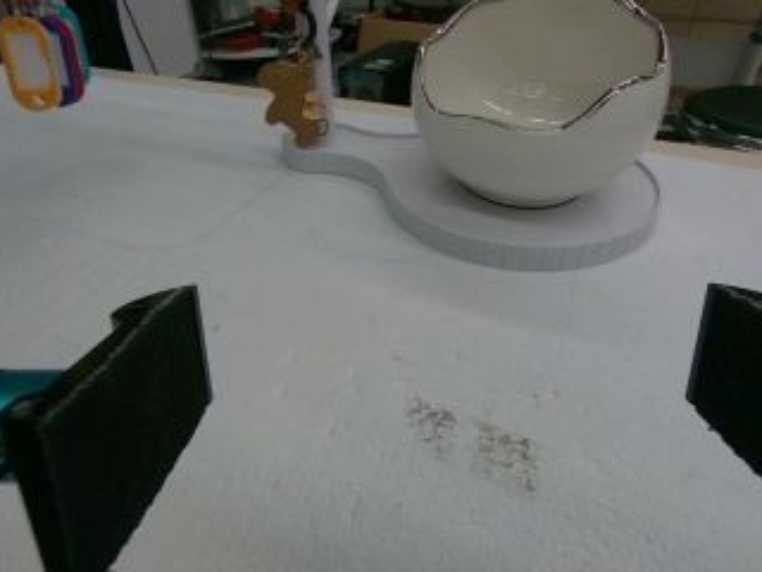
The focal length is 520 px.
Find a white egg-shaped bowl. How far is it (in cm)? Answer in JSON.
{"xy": [541, 89], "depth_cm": 32.4}
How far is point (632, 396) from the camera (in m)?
0.20
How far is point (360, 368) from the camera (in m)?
0.22
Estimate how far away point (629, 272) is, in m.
0.27
